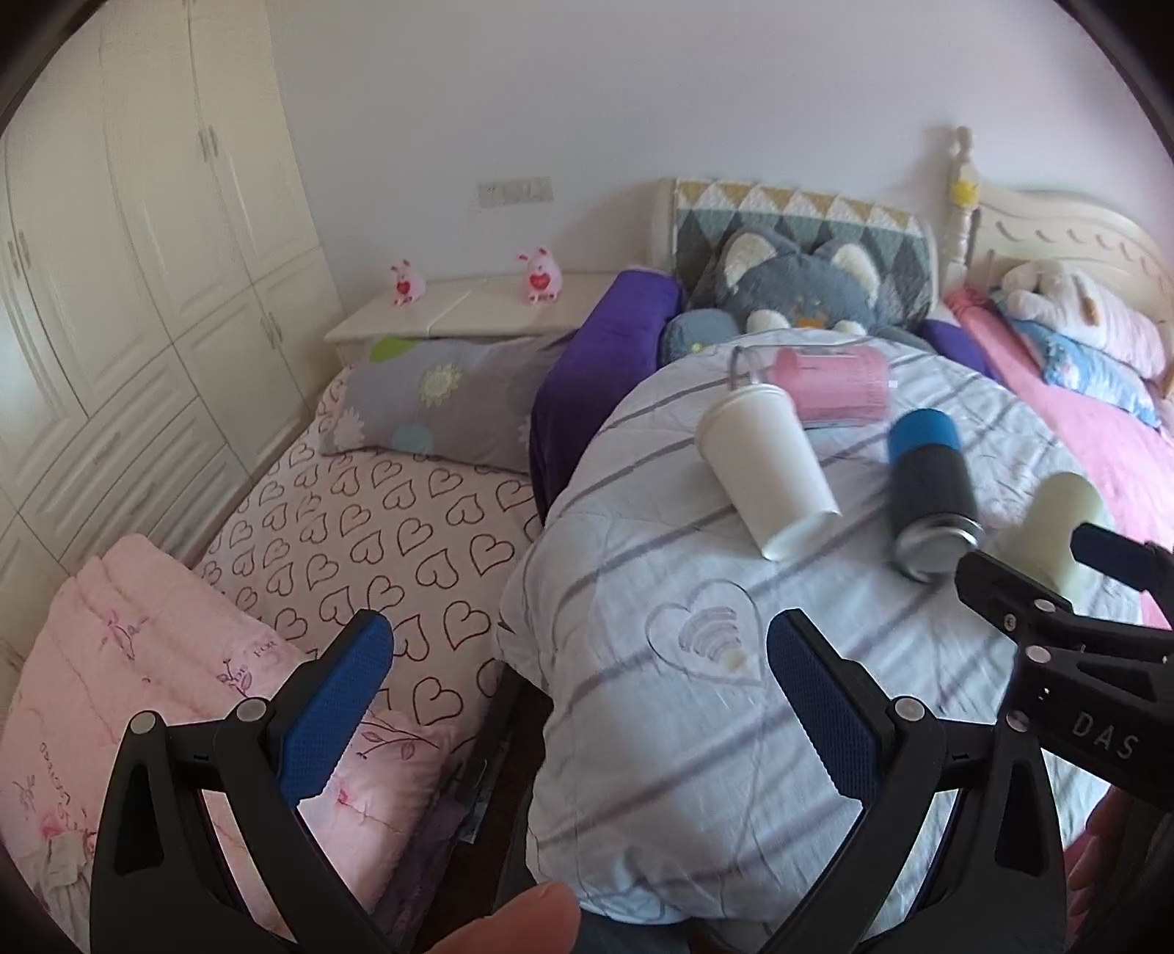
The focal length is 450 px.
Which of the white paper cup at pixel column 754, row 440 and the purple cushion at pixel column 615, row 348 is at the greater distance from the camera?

the purple cushion

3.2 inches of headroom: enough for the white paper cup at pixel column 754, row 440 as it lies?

yep

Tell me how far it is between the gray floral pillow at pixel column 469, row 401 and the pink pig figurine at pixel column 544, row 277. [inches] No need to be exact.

about 18 inches

